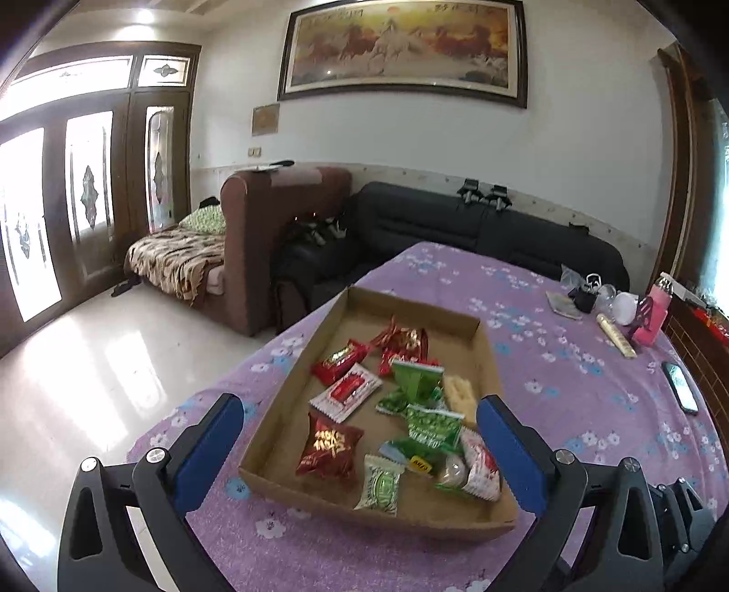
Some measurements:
the camera and the spot at pixel (215, 156) more than 200 inches apart?
Answer: No.
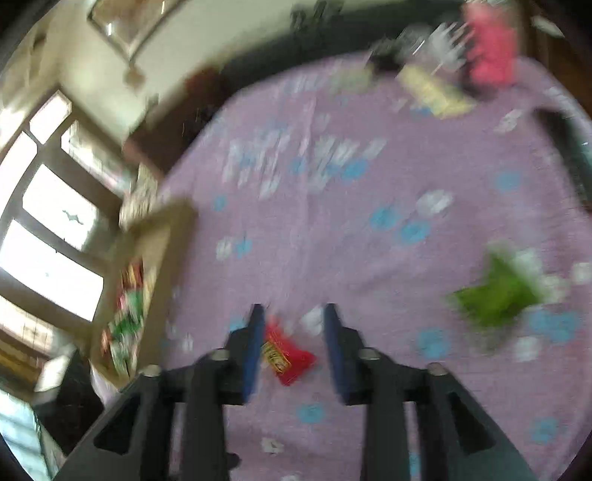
the camera and the spot at pixel (136, 250) more than 8.5 inches apart?
Answer: Yes.
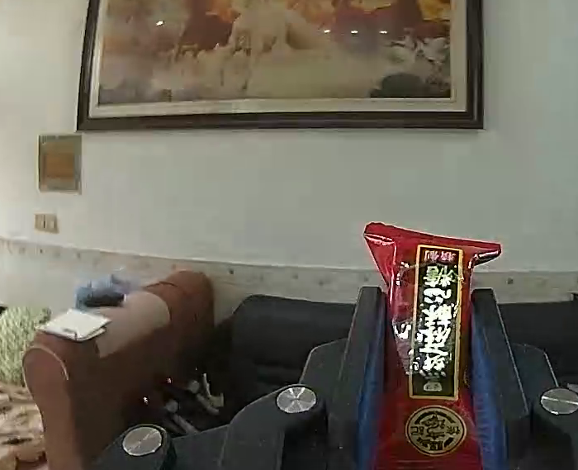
the camera and the spot at pixel (340, 225) more than 50 inches apart?
Answer: Yes.
